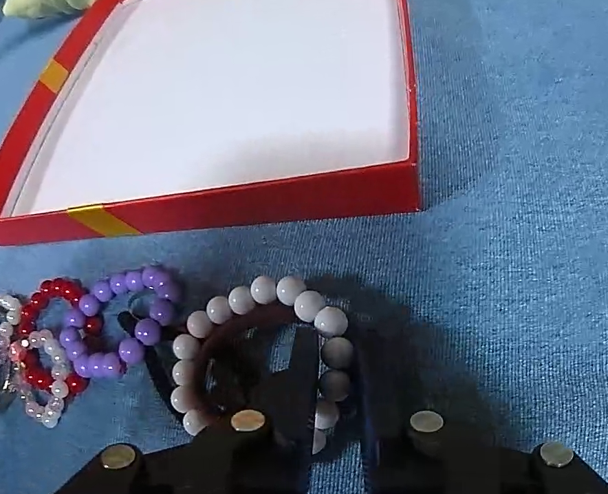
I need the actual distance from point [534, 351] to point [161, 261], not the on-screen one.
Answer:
Roughly 151 mm.
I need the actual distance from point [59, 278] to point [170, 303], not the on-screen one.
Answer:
Roughly 84 mm.
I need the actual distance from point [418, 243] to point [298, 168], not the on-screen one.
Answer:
Roughly 60 mm.
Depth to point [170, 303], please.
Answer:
The depth is 154 mm.
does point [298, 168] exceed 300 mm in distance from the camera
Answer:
No
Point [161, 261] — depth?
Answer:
Close to 180 mm.
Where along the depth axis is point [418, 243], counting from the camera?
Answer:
147 mm, roughly.
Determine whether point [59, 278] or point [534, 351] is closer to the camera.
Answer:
Point [534, 351], by the look of it.
